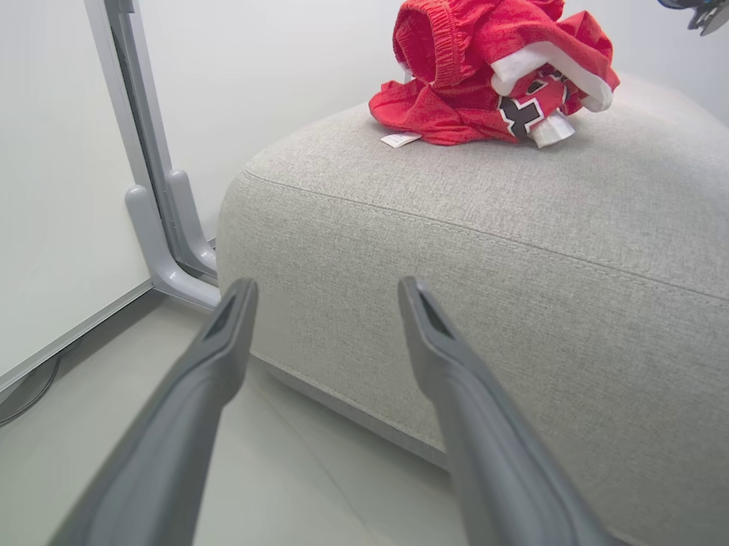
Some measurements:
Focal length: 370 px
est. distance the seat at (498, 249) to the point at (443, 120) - 143 mm.
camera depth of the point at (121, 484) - 53 mm.
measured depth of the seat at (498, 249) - 264 mm.
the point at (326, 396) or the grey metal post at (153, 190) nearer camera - The point at (326, 396).
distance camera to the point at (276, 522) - 408 mm.
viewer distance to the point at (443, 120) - 335 mm.
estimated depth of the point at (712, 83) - 932 mm.
